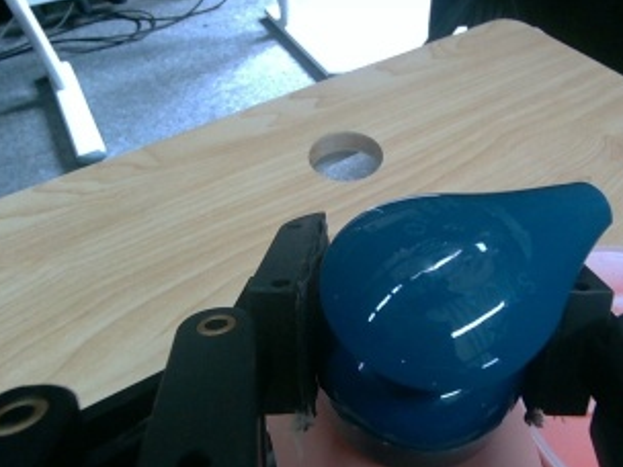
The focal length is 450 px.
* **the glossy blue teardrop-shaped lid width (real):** 44 millimeters.
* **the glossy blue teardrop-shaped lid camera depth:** 74 millimeters.
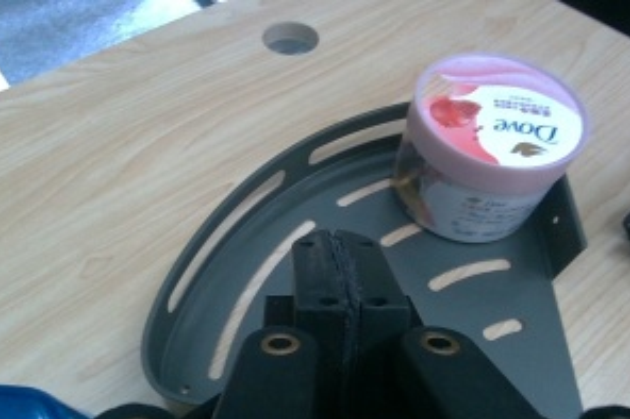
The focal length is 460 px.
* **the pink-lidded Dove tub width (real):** 87 millimeters.
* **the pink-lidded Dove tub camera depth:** 243 millimeters.
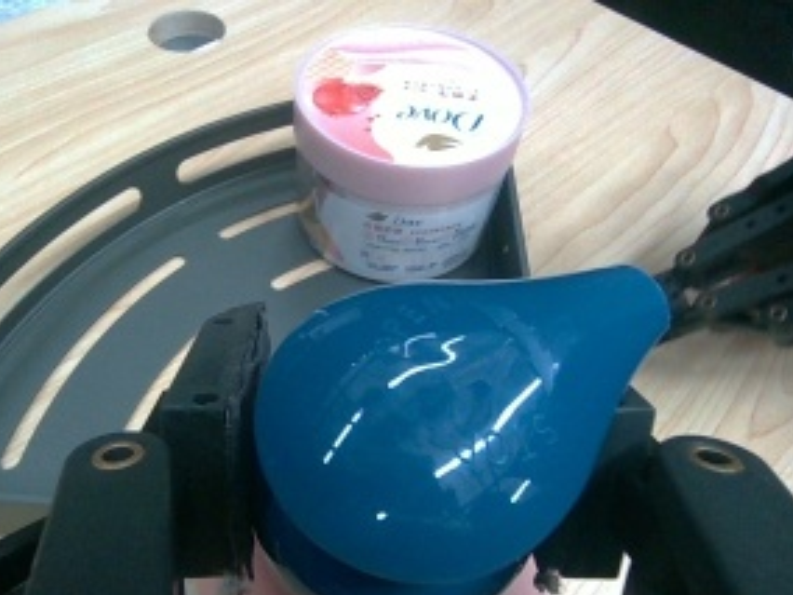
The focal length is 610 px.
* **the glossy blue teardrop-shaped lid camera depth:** 74 millimeters.
